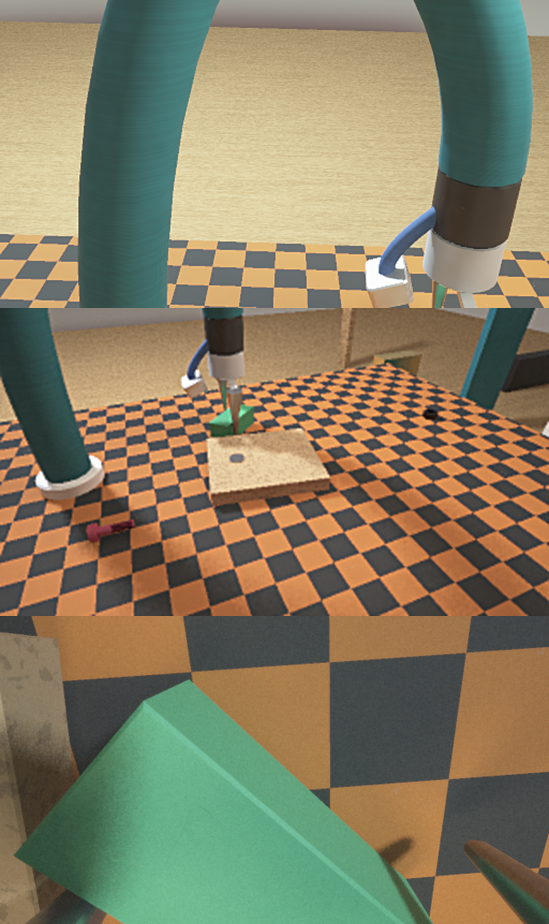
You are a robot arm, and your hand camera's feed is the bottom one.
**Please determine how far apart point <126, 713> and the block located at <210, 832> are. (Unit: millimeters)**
49 millimeters.

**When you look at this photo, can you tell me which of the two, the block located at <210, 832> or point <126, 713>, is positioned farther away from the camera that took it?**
Point <126, 713>.

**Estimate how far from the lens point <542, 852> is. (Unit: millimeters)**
111 millimeters.

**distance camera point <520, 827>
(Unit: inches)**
4.2 inches.

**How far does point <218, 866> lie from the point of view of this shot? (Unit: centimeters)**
6.3 centimeters.

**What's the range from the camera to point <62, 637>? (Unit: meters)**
0.082 meters.

